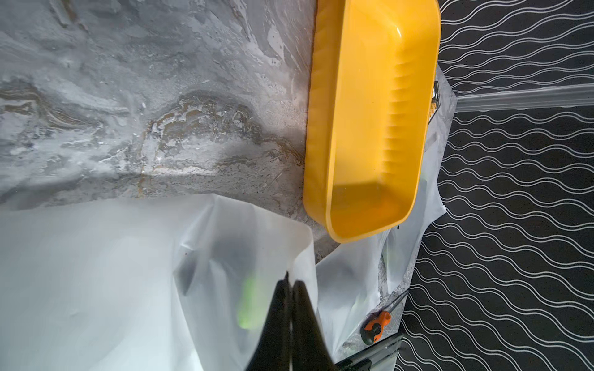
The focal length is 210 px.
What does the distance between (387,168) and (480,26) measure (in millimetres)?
343

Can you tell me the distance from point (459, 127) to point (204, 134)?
809 mm

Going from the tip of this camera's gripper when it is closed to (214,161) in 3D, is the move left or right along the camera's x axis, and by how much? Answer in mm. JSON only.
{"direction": "left", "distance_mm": 87}

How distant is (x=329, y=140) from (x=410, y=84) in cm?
26.0

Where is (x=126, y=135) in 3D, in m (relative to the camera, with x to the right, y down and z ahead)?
(-0.146, -0.032, 0.182)

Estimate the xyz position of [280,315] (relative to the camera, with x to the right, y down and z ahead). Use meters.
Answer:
(-0.004, 0.046, 0.072)

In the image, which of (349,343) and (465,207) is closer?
(349,343)

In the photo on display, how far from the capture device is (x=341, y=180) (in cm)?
36.3

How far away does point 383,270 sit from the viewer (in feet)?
1.709

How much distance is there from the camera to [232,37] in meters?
0.222

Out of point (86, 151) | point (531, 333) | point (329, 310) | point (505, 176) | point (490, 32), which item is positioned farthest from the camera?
point (505, 176)

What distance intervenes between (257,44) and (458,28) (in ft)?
1.580

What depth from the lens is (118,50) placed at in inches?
6.71

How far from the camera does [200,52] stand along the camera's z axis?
0.207 meters

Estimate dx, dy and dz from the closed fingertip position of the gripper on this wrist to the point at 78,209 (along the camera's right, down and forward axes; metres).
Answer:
(-0.176, -0.024, 0.075)

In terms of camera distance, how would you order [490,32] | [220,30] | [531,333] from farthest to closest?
[531,333]
[490,32]
[220,30]

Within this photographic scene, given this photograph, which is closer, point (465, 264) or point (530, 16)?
point (530, 16)

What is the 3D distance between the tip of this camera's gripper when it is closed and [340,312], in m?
0.342

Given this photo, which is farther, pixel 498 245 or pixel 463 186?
pixel 463 186

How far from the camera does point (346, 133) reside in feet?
1.153

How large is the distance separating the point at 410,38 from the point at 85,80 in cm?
46.5

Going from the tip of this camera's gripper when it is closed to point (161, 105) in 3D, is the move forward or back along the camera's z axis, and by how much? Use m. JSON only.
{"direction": "forward", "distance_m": 0.099}

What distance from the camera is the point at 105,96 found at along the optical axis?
0.559 feet

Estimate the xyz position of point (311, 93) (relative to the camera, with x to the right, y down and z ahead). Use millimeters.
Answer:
(26, -103, 280)

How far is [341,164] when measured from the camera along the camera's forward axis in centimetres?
35.6

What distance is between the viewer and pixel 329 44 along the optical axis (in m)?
0.241

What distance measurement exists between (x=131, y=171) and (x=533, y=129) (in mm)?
885
